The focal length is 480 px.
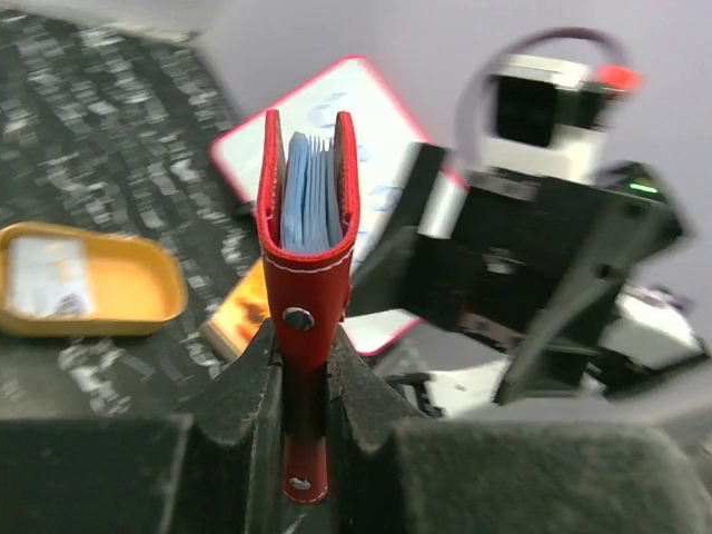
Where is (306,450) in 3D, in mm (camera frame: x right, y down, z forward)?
(-14, 50, 129)

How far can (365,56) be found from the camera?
835 mm

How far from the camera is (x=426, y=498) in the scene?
0.034 meters

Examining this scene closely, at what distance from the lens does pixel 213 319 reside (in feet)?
1.860

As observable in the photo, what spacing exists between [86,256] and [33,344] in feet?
0.364

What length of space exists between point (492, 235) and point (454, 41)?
1.964 ft

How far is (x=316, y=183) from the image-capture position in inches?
4.65

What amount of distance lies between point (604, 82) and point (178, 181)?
577mm

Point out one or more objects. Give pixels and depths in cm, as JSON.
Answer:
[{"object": "credit cards", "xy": [51, 277], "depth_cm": 42.8}, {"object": "card holder", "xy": [306, 279], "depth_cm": 9.5}, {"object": "orange oval tray", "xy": [145, 292], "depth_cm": 53.5}]

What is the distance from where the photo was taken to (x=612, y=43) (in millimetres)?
687

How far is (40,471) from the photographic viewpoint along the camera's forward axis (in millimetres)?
29

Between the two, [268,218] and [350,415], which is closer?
[350,415]

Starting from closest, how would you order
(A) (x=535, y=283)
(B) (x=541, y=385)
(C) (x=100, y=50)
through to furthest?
1. (B) (x=541, y=385)
2. (A) (x=535, y=283)
3. (C) (x=100, y=50)

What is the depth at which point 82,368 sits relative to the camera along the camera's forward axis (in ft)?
1.437

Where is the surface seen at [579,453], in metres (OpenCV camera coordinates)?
(0.015, 0.012, 0.033)

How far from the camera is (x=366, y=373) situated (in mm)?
99

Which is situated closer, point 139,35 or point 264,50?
point 139,35

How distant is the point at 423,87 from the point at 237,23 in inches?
16.10
